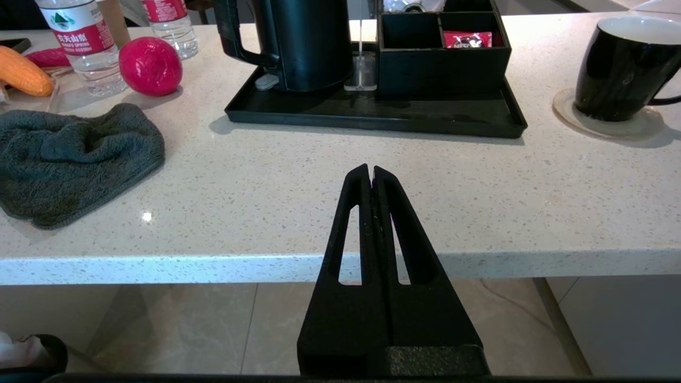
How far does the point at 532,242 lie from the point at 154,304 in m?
1.30

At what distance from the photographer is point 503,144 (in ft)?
1.31

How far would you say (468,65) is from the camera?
450 mm

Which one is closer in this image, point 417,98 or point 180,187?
point 180,187

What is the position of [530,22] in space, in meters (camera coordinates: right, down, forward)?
(0.365, -0.339, 0.674)

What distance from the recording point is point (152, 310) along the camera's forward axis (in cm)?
121.3

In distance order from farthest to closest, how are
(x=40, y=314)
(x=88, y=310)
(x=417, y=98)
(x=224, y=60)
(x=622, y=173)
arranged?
1. (x=88, y=310)
2. (x=40, y=314)
3. (x=224, y=60)
4. (x=417, y=98)
5. (x=622, y=173)

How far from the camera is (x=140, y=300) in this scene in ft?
4.07

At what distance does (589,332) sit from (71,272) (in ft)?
3.92

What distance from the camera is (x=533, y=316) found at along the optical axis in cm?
112.2

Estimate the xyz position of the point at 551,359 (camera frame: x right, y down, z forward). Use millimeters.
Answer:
(624, 493, 1031)

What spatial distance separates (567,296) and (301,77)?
3.538ft

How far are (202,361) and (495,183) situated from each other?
109.2 cm

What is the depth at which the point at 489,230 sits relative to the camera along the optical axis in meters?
0.31

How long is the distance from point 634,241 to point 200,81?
1.886ft

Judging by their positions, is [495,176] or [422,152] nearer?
[495,176]

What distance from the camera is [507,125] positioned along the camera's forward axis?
395 mm

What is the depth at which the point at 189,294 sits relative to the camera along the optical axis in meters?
1.25

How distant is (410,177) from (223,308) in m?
1.06

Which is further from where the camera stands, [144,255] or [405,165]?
[405,165]

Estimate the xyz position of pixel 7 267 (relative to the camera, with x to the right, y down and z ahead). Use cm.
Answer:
(-30.1, 6.5, 30.7)

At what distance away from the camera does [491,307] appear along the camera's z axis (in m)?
1.15

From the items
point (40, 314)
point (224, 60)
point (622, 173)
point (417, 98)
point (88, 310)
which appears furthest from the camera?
point (88, 310)
